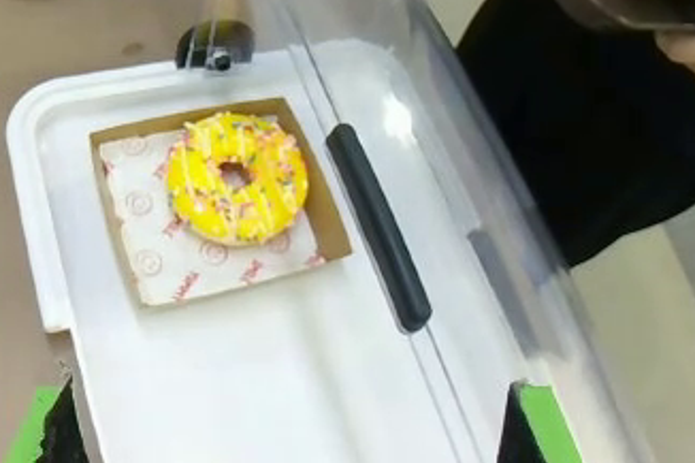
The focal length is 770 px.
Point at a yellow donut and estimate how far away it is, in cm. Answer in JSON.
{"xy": [239, 146], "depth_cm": 51.0}
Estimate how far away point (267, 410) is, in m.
0.458
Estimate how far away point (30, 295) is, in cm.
46.9
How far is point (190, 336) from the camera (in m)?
0.472
